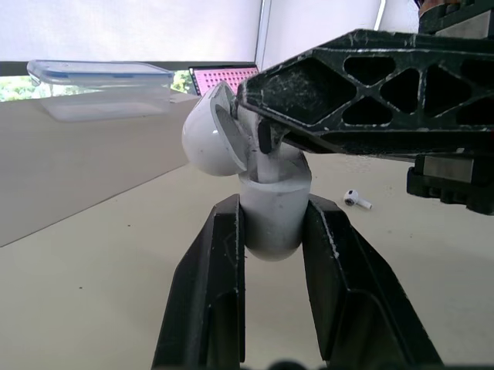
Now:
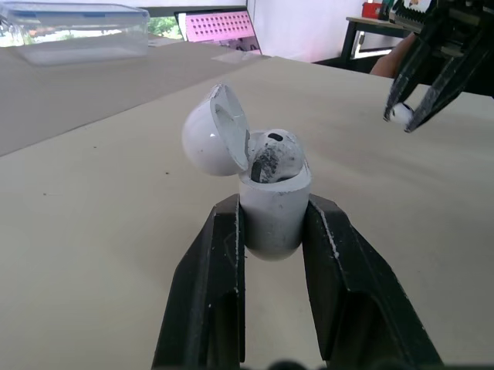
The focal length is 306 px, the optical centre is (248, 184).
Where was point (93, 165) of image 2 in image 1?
[130, 249]
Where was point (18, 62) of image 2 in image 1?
[43, 117]
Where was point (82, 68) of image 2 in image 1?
[106, 126]
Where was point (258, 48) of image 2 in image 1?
hidden
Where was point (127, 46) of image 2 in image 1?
[150, 104]
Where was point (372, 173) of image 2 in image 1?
[418, 264]
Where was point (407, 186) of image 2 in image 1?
[457, 283]
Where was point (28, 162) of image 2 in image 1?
[61, 243]
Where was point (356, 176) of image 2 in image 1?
[403, 269]
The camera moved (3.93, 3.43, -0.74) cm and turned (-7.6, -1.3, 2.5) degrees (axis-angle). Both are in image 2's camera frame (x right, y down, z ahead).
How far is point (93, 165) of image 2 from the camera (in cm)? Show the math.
In image 1: (130, 249)
Lens distortion: small
With the camera's turn undone = (130, 249) rotated by (7.6, 1.3, -2.5) degrees = (142, 212)
Disparity in x = 142 - 93 = 49 px
Pixels from centre = 142 - 248 = -106 px
Depth = (focal length * move right - pixels from centre * move ahead) / disparity = (306 * 3.93 - (-106) * (-0.74)) / 49 = (1202.58 - 78.44) / 49 = 1124.14 / 49 = 22.9 cm
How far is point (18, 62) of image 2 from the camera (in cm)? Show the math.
In image 1: (43, 117)
Lens distortion: small
With the camera's turn undone = (43, 117) rotated by (7.6, 1.3, -2.5) degrees = (42, 84)
Disparity in x = 42 - 18 = 24 px
Pixels from centre = 42 - 248 = -206 px
Depth = (focal length * move right - pixels from centre * move ahead) / disparity = (306 * 3.93 - (-206) * (-0.74)) / 24 = (1202.58 - 152.44) / 24 = 1050.14 / 24 = 43.8 cm
